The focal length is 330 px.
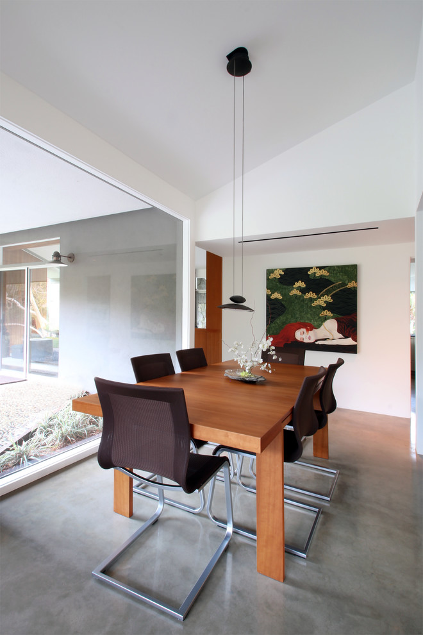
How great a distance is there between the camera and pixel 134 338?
3.45m

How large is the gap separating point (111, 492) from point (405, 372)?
3.77m

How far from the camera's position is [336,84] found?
2990 mm

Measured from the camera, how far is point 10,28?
1.83 meters

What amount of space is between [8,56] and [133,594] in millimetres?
2932

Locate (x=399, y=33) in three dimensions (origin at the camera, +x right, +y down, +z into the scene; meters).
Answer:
(1.45, -2.19, 2.56)

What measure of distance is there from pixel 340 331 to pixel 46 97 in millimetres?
4097

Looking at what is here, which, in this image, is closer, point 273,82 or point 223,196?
point 273,82

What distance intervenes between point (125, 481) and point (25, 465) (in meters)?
0.93

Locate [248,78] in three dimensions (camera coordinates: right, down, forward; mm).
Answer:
(298, -1928, 2678)

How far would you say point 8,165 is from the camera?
7.12 ft

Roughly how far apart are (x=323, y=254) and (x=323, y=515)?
3510mm

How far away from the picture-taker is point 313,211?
145 inches

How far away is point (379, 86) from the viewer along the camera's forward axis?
124 inches

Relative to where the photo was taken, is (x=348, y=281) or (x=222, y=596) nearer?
(x=222, y=596)

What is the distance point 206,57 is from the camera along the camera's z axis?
2402mm

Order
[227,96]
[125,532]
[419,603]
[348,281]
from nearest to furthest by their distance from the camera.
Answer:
1. [419,603]
2. [125,532]
3. [227,96]
4. [348,281]

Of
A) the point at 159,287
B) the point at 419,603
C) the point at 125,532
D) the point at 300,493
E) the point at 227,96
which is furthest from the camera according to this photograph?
the point at 159,287

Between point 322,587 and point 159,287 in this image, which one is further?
point 159,287

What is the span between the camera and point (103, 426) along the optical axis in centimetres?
154

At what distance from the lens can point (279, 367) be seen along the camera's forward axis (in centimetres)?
342

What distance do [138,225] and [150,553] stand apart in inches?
112

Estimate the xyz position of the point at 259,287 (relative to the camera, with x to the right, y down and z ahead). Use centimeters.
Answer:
(76, -47, 527)
